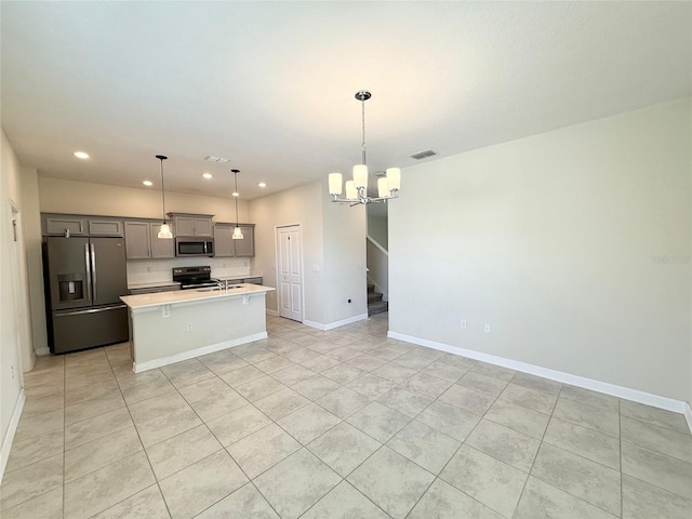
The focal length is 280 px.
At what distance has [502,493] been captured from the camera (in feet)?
5.75

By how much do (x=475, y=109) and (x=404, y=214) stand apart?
2016 mm

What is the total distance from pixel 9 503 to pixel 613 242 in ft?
17.2

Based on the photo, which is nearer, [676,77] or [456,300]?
[676,77]

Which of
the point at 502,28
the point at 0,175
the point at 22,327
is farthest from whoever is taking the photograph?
the point at 22,327

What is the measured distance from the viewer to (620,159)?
2.78 metres

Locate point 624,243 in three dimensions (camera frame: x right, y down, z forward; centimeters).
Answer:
(280, -16, 279)

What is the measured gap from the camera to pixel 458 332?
13.2 feet

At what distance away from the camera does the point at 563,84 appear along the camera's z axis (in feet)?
7.41

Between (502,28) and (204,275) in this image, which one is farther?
(204,275)

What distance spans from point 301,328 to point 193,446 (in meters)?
3.33

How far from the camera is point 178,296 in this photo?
407cm

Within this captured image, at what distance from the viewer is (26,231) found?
4.18 m

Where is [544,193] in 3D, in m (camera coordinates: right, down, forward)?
(2.30, -0.77, 3.22)

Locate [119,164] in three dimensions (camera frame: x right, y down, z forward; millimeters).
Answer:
(-3393, -1417, 4156)

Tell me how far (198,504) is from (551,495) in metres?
2.20

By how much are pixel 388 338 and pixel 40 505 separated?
4.02 meters

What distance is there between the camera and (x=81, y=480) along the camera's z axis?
1.89 meters

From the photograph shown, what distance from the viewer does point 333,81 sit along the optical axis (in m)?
2.19

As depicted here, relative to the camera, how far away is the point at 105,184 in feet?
17.3

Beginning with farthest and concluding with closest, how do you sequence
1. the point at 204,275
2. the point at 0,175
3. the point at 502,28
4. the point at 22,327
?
the point at 204,275, the point at 22,327, the point at 0,175, the point at 502,28

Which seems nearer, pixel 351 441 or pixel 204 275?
pixel 351 441

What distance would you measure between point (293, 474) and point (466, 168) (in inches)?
154
